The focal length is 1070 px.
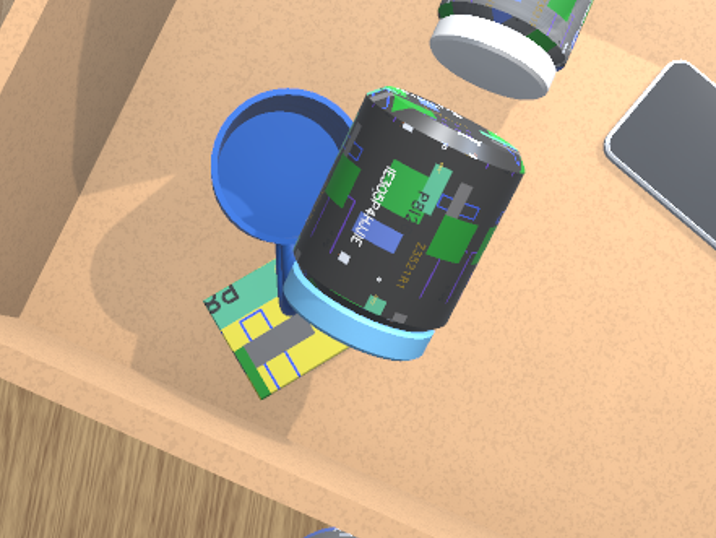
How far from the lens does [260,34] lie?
2.008 ft

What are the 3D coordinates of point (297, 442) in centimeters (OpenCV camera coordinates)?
(-3.3, 9.5, 59.0)

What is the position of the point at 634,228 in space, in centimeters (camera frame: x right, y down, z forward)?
(15.8, -2.3, 60.7)

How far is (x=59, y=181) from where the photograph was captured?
0.556m

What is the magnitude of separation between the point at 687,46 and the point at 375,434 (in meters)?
0.289

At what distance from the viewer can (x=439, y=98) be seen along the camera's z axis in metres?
0.611

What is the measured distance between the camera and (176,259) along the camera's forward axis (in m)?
0.598

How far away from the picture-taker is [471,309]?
0.600 metres

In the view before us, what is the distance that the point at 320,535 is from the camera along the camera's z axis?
0.562 m

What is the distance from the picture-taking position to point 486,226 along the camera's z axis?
45.4cm

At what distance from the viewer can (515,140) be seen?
0.610 meters

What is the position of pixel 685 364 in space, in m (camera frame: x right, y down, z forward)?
(0.186, 0.054, 0.600)

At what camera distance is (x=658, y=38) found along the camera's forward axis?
618 millimetres
